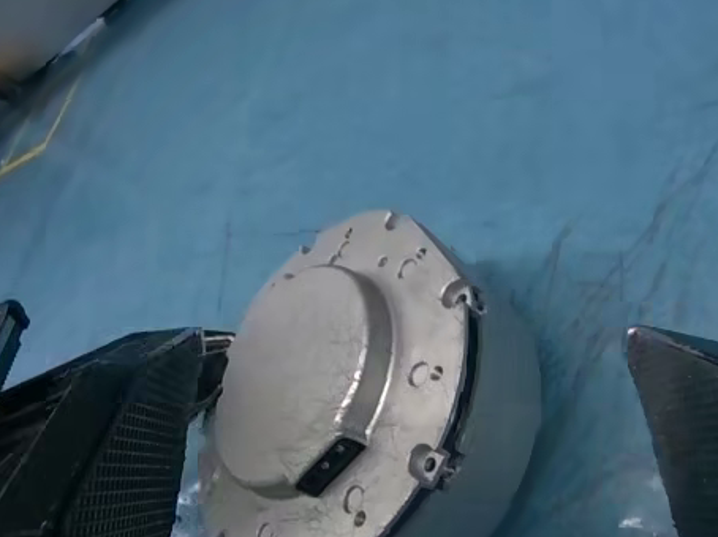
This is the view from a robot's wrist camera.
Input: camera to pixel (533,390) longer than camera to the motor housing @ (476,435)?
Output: yes
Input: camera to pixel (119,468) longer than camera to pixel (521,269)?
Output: no
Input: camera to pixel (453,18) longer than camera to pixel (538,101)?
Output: yes
